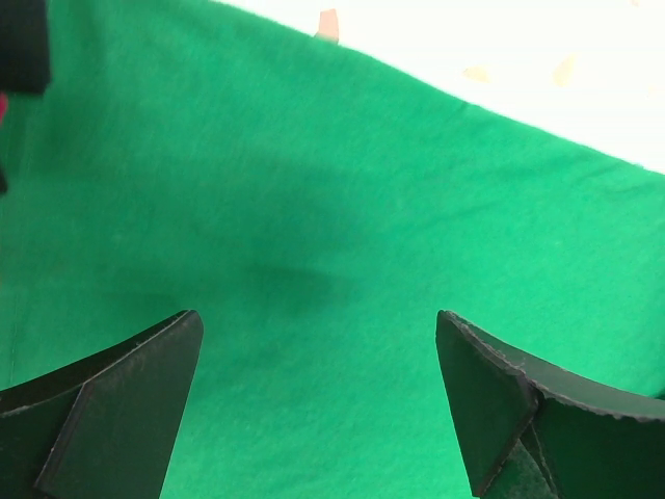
The depth of pixel (x=539, y=42) is 20.6 centimetres.
The depth of pixel (x=519, y=46) is 20.1 centimetres.
The depth of pixel (x=227, y=413) is 18.8 centimetres.
The depth of pixel (x=140, y=198) is 15.3 centimetres.
